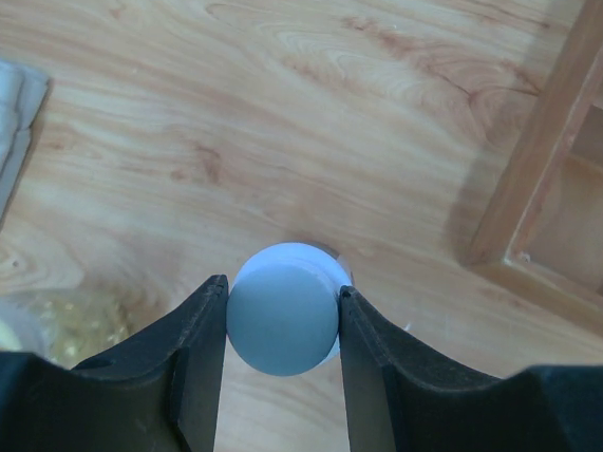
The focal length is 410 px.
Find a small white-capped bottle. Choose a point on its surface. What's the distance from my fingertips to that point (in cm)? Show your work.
Where the fingertips would meet: at (285, 292), depth ≈ 14.9 cm
Small white-capped bottle: at (281, 321), depth ≈ 13.4 cm
Ahead = object depth - fingertip depth = 13.4 - 14.9 = -1.5 cm
Right of the fingertips ≈ -0.1 cm
Down from the fingertips ≈ 0.7 cm
Total distance = sqrt(ahead^2 + right^2 + down^2) = sqrt((-1.5)^2 + (-0.1)^2 + 0.7^2) = 1.7 cm
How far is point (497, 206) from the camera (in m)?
0.217
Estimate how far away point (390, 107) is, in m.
0.240
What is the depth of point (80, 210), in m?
0.237
